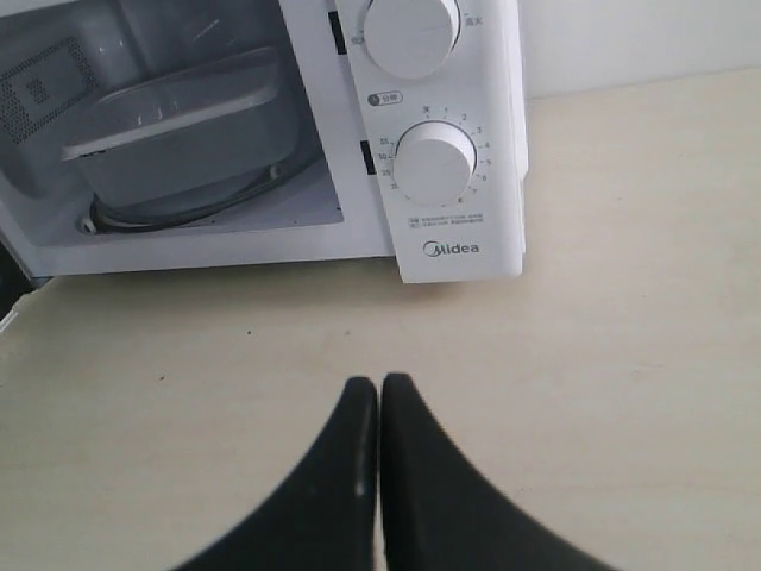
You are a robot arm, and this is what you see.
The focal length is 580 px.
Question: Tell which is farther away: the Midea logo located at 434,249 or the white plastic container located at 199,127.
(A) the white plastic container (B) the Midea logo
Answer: A

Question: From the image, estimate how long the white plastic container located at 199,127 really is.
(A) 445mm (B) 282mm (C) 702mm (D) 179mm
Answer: D

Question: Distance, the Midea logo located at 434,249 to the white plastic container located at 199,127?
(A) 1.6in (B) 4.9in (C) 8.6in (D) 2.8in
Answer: C

